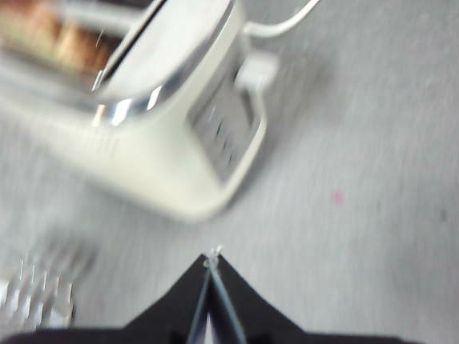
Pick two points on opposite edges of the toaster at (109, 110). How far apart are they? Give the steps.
True size ≈ 23.0 cm
Edge pixels: (8, 110), (264, 110)
Apparent size = 264 − 8 = 256 px
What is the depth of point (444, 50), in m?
0.387
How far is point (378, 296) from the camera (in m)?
0.303
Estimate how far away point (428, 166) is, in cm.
33.9
